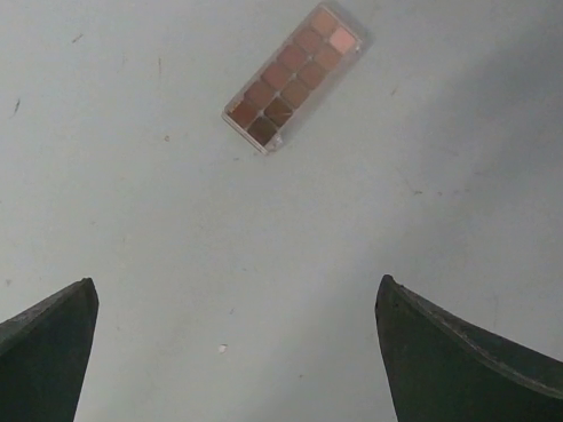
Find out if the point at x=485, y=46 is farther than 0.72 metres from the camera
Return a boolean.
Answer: false
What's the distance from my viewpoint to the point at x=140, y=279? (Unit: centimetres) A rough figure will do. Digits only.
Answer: 37
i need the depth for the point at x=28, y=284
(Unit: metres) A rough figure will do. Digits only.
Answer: 0.35
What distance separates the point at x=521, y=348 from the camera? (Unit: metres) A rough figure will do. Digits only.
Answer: 0.10
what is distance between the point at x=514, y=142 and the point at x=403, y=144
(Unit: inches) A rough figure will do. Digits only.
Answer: 4
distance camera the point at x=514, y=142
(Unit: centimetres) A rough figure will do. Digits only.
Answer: 45
